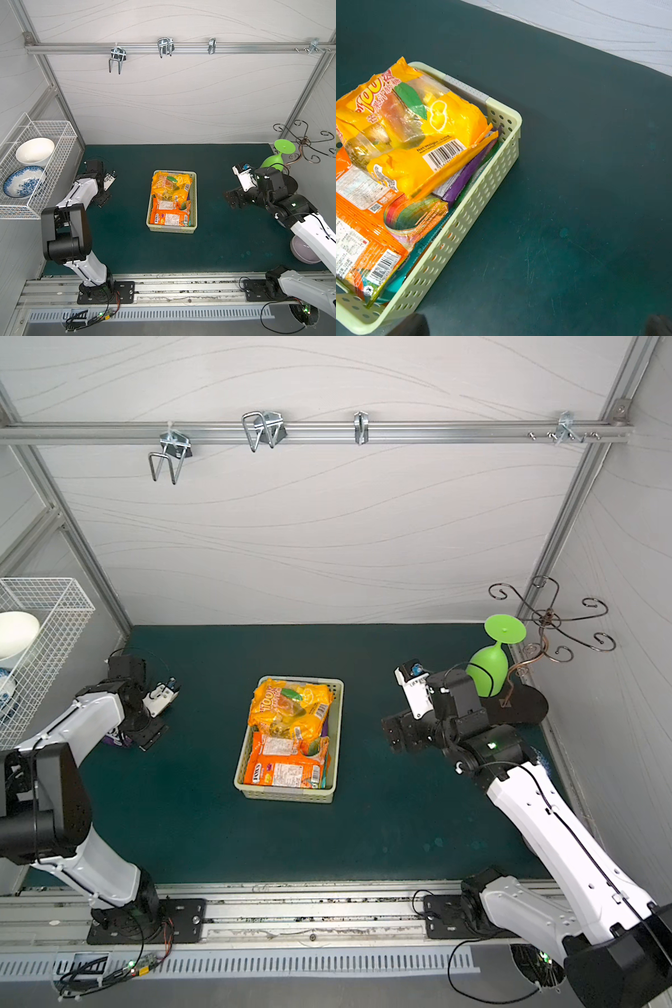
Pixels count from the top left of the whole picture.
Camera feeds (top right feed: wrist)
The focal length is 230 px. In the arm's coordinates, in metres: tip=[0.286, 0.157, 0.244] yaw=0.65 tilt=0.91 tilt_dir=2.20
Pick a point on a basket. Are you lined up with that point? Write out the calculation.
Basket: pixel (474, 197)
Going straight down, the gripper lands at: (529, 320)
Offset right in the image ≈ -0.073 m
Offset up in the image ≈ 0.136 m
Image right, in the arm's axes = (cos(yaw), sin(yaw)) = (cos(0.65), sin(0.65)) = (0.796, 0.605)
Image up, in the arm's axes = (-sin(yaw), cos(yaw)) = (-0.605, 0.796)
Move = offset right * image right + offset up * image up = -0.073 * (0.796, 0.605) + 0.136 * (-0.605, 0.796) = (-0.140, 0.064) m
Target = tip + move = (0.286, 0.157) + (-0.140, 0.064) = (0.146, 0.221) m
Length of the move = sqrt((-0.140)^2 + 0.064^2) = 0.154 m
Lined up (within 0.02 m)? 0.154 >= 0.02, so no
